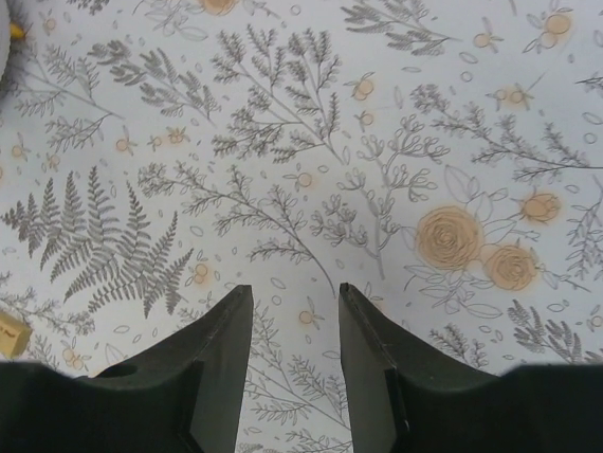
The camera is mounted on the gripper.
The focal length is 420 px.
The estimated depth of point (x=87, y=49) from the camera is 30 cm.
The distance separating point (x=290, y=181) and point (x=99, y=151) is roughly 14 cm.
Measured from the camera, point (x=330, y=401) is 27 cm away.
Of point (x=427, y=57) and point (x=99, y=151), the one nearer the lens is point (x=427, y=57).
From the viewpoint of this photo, point (x=551, y=106) is 25 cm away.
Point (x=290, y=181) lies at roughly 27 cm from the camera.
